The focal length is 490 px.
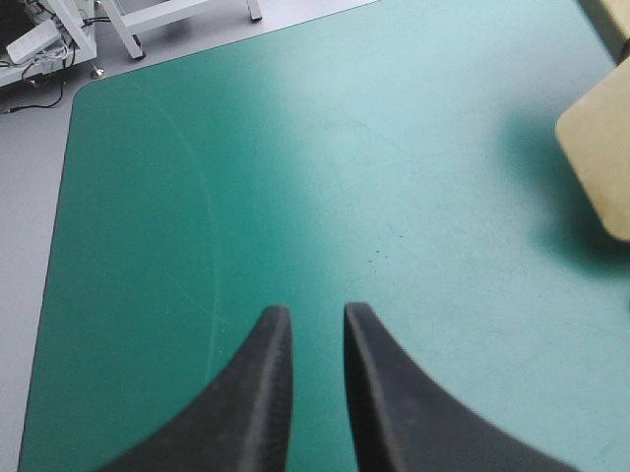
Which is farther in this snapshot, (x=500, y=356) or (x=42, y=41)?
(x=42, y=41)

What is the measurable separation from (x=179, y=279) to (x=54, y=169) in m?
2.075

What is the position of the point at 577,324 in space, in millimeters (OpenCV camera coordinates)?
(233, 99, 432)

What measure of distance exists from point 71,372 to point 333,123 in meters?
0.406

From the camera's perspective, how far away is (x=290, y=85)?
2.253ft

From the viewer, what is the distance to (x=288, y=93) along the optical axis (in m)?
0.676

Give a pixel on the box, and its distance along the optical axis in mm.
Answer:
[600,158], 434 mm

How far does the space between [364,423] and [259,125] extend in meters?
0.587

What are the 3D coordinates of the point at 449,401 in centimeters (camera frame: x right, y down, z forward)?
(2.1, 2.9, 7.6)

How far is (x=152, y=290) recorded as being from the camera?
52.5cm

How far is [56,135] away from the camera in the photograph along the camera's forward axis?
2436 millimetres

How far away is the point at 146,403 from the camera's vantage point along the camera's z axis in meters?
0.454

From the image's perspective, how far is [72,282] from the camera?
0.548m

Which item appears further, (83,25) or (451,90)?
(83,25)

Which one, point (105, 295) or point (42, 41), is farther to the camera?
point (42, 41)

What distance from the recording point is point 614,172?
1.387 ft

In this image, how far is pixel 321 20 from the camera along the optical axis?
2.516ft

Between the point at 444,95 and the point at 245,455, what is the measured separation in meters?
0.615
